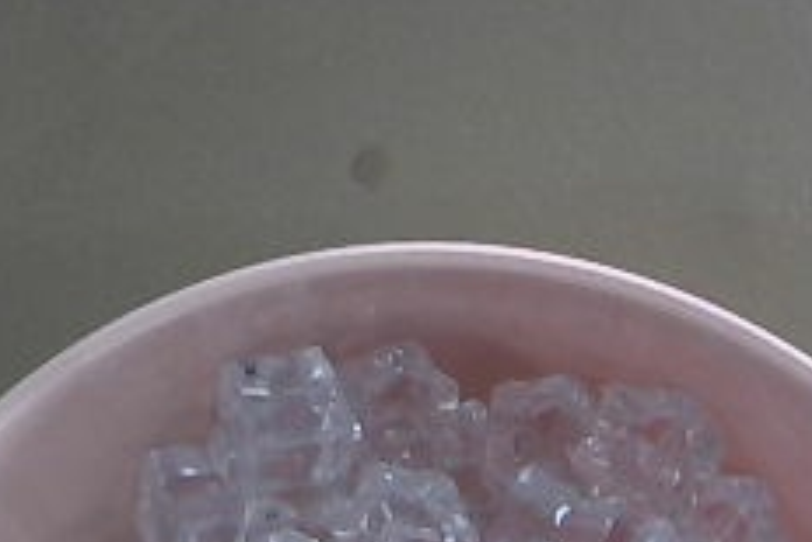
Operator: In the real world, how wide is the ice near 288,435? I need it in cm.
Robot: 2.5 cm
